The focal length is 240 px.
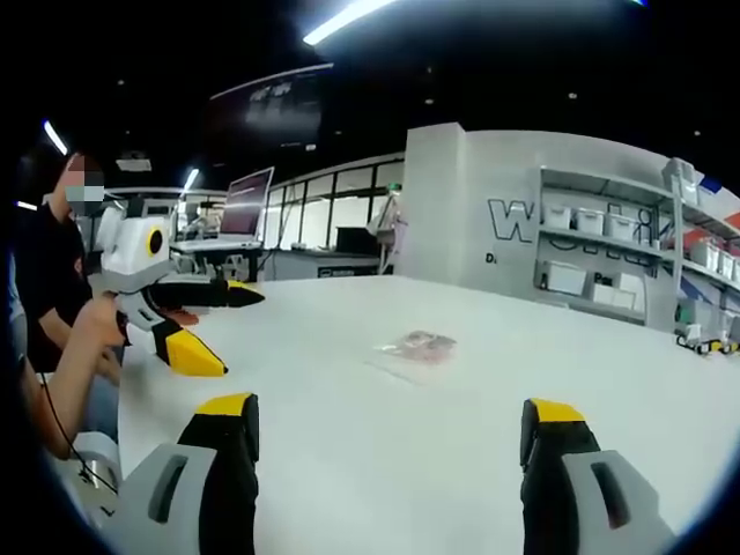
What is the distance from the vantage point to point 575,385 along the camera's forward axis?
255 mm

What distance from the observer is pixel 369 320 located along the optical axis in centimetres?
49.8

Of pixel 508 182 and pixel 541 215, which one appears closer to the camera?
pixel 541 215

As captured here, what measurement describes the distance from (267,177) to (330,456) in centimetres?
77.5

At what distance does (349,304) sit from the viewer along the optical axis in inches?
24.35

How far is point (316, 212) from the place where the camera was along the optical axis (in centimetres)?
503.3

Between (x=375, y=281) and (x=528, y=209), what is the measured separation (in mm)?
2367

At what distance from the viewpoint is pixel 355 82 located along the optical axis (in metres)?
2.138

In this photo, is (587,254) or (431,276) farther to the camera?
(431,276)

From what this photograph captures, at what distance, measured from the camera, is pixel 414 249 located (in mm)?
3114

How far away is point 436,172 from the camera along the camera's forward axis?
287.1cm

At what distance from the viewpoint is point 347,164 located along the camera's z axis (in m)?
4.466

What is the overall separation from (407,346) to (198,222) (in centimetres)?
490.4

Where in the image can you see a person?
(52, 289)

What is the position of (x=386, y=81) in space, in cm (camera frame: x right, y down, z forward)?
(4.1, -242.7, 211.2)

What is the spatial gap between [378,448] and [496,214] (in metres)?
3.039

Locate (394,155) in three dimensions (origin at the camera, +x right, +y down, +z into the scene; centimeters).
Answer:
(20.4, -233.6, 384.4)
